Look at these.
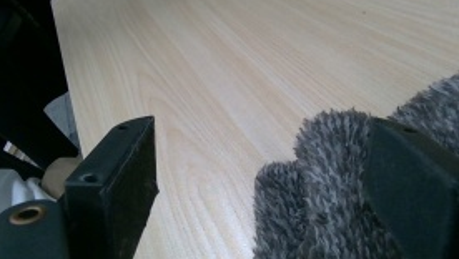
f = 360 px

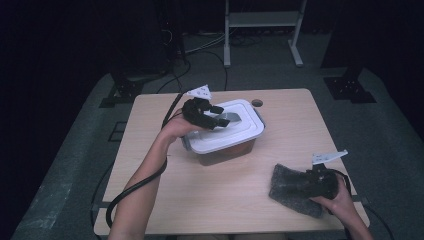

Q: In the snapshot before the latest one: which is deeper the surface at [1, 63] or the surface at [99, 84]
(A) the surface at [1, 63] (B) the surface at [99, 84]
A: A
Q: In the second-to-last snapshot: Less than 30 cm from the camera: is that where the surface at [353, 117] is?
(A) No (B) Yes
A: B
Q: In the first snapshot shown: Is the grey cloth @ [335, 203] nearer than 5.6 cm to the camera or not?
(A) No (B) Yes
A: A
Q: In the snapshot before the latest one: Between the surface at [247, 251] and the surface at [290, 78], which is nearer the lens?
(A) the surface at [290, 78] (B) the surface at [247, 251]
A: B
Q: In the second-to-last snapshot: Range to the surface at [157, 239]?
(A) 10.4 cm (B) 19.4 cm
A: B
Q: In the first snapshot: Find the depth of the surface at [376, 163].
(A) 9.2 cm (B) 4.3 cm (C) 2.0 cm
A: A
